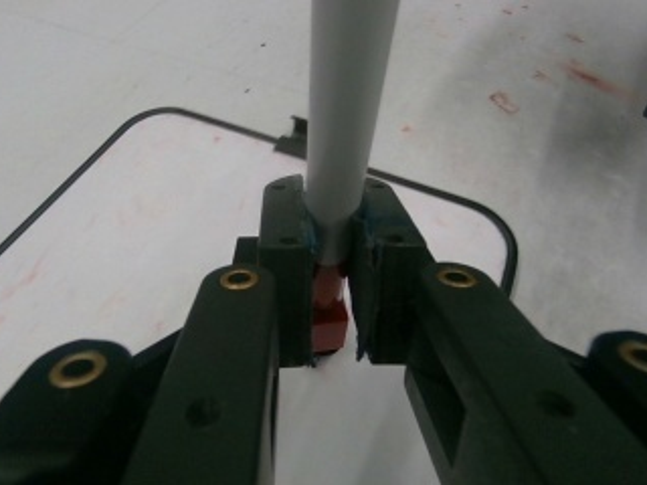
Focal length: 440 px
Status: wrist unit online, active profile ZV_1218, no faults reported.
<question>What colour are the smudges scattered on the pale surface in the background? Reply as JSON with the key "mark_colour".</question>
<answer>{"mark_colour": "red"}</answer>
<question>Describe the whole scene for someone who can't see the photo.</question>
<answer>Two dark gripper fingers with brass-coloured rings reach in from the bottom and close around a pale cylindrical rod, with a red piece visible just below it. Behind them is a whitish surface with reddish smudges, and a thin black cable or rod curves across it.</answer>
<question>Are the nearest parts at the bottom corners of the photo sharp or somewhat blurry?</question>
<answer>They look somewhat soft and blurry.</answer>
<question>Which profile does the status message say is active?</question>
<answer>ZV_1218</answer>
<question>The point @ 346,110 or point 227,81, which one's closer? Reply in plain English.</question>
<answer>Comparing point 227,81 and the point @ 346,110, the smaller distance from the camera belongs to the point @ 346,110.</answer>
